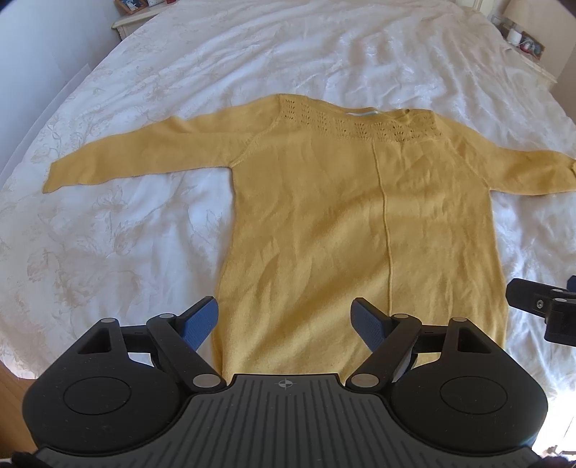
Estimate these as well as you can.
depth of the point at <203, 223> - 13.5 in
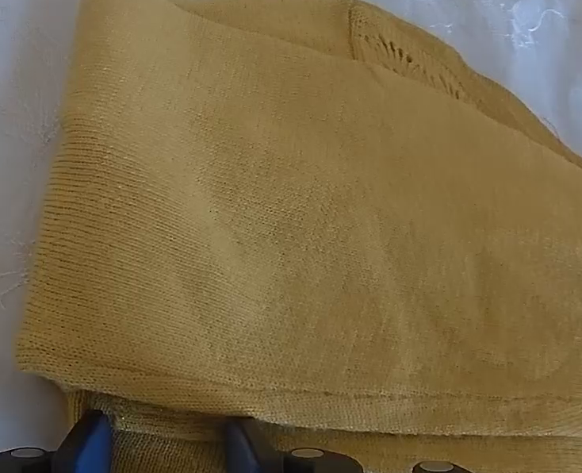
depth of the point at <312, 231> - 6.5 in
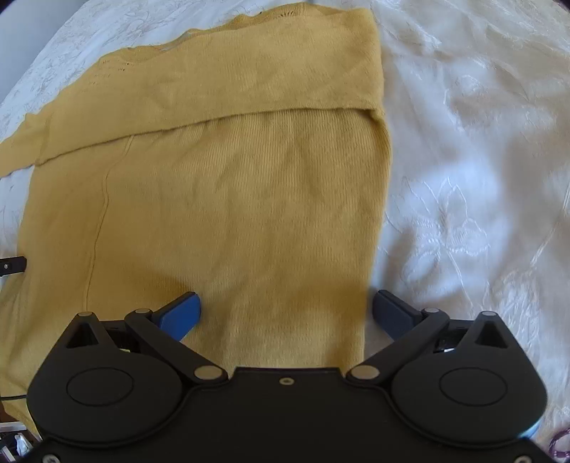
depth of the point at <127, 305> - 5.6 in
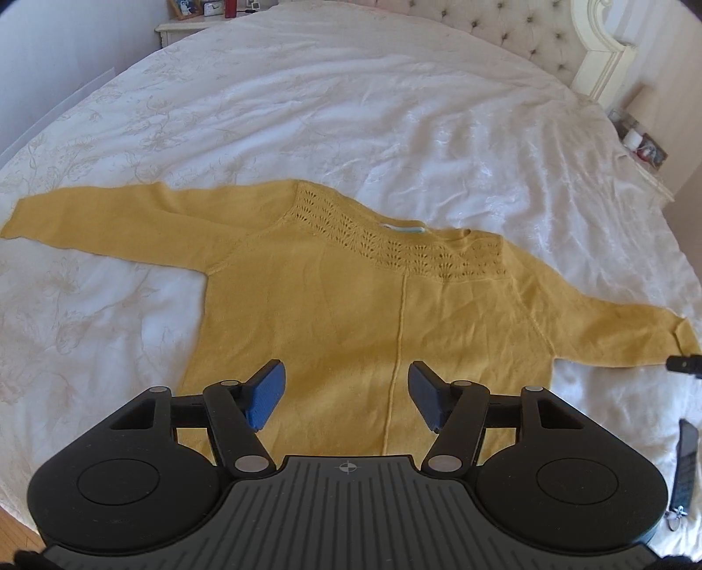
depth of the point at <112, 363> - 10.4 in
